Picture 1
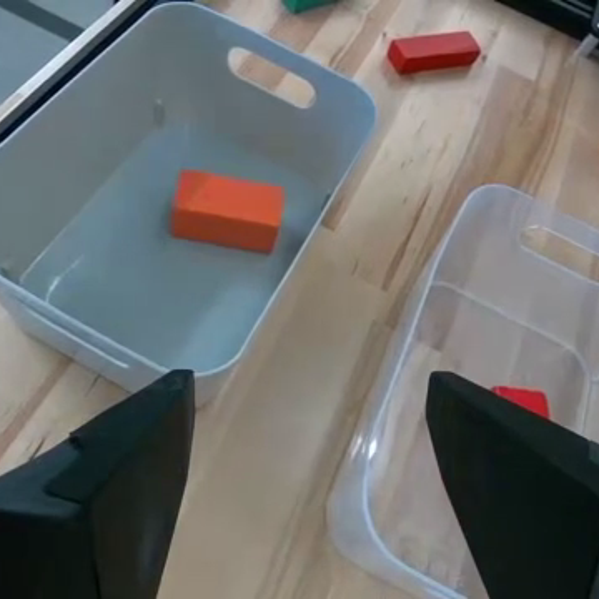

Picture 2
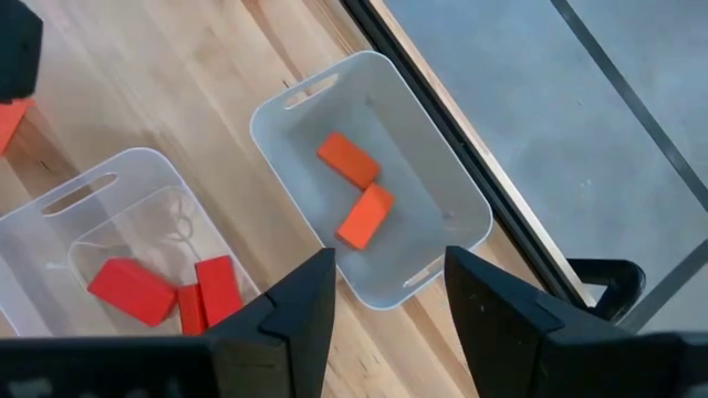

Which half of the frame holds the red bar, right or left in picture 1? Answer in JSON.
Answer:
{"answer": "right"}
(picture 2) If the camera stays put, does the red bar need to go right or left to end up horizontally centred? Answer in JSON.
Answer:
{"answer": "right"}
